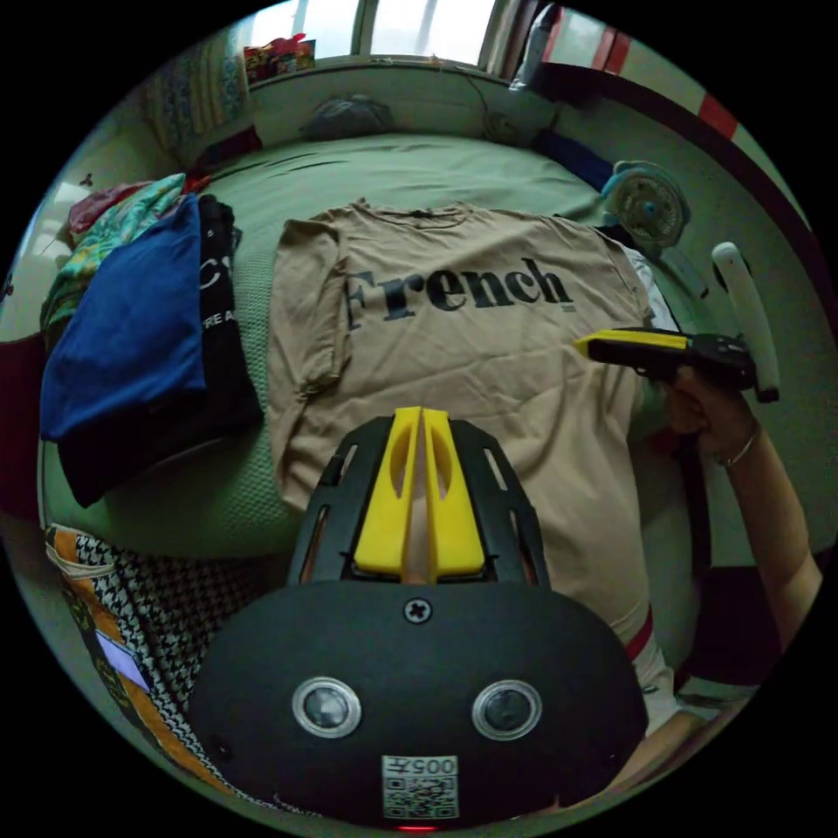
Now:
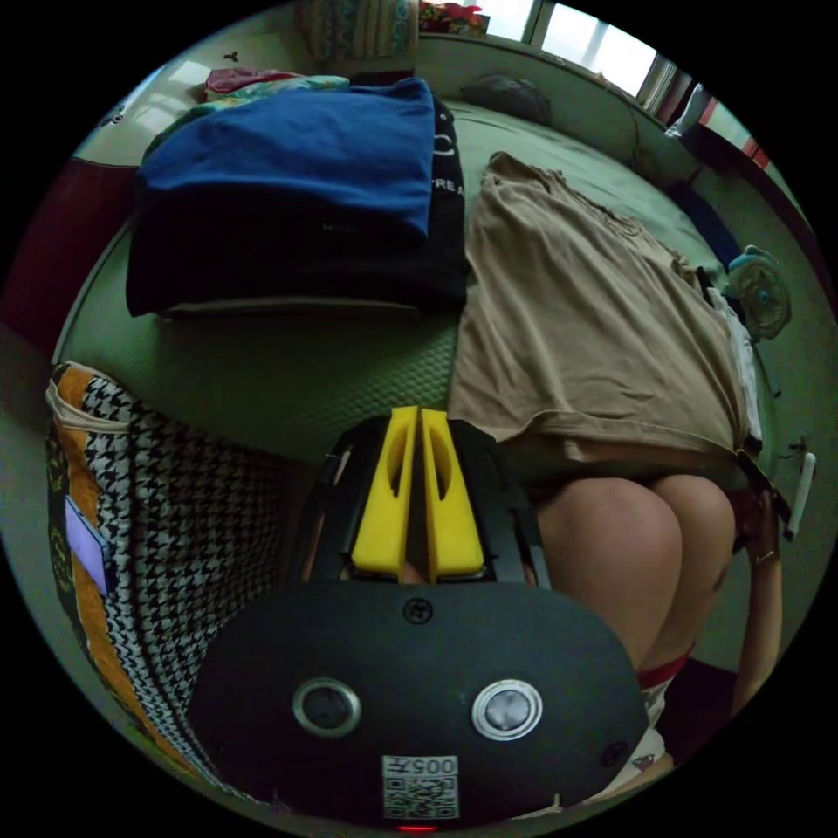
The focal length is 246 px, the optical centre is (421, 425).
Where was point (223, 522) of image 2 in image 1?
[212, 613]
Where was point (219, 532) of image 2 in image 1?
[212, 622]
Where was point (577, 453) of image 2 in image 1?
hidden
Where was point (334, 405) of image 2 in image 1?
[215, 521]
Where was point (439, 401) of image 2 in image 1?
[269, 499]
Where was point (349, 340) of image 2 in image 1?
[205, 473]
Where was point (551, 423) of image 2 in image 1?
hidden
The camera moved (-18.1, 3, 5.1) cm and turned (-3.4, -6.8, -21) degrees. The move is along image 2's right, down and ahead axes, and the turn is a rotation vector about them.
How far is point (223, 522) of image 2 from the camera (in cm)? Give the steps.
In image 1: (212, 613)
Lens distortion: too large to triangulate
Depth by eye ≈ 38.6 cm
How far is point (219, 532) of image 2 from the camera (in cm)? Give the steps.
In image 1: (212, 622)
Lens distortion: too large to triangulate
Depth by eye ≈ 37.2 cm
